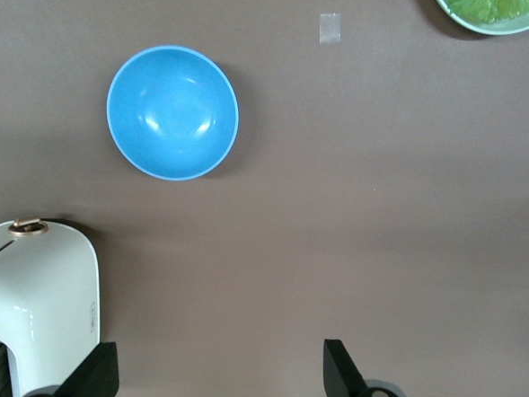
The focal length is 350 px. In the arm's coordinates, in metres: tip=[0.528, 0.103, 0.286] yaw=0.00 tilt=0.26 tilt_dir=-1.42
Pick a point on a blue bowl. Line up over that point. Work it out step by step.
Blue bowl: at (172, 112)
Spot straight below the gripper: (226, 187)
Offset right in the picture ~ -0.058 m
Offset up in the picture ~ 0.093 m
Picture right, in the arm's axes = (cos(yaw), sin(yaw)) = (cos(0.00), sin(0.00)) = (1.000, 0.000)
Picture up, in the arm's axes = (-sin(yaw), cos(yaw)) = (0.000, 1.000)
Move = offset right * picture right + offset up * picture up = -0.058 * (1.000, 0.000) + 0.093 * (0.000, 1.000) = (-0.058, 0.093) m
New position = tip + move = (0.528, 0.103) + (-0.058, 0.093) = (0.470, 0.196) m
Distance to move = sqrt((-0.058)**2 + 0.093**2) = 0.110 m
Lined up to begin with (within 0.02 m)? 0.110 >= 0.02, so no
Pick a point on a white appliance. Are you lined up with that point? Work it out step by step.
White appliance: at (27, 306)
Spot straight below the gripper: (226, 187)
Offset right in the picture ~ -0.183 m
Offset up in the picture ~ -0.066 m
Picture right, in the arm's axes = (cos(yaw), sin(yaw)) = (cos(0.00), sin(0.00)) = (1.000, 0.000)
Picture up, in the arm's axes = (-sin(yaw), cos(yaw)) = (0.000, 1.000)
Move = offset right * picture right + offset up * picture up = -0.183 * (1.000, 0.000) + (-0.066) * (0.000, 1.000) = (-0.183, -0.066) m
New position = tip + move = (0.528, 0.103) + (-0.183, -0.066) = (0.345, 0.037) m
Distance to move = sqrt((-0.183)**2 + (-0.066)**2) = 0.195 m
Lined up (within 0.02 m)? 0.195 >= 0.02, so no
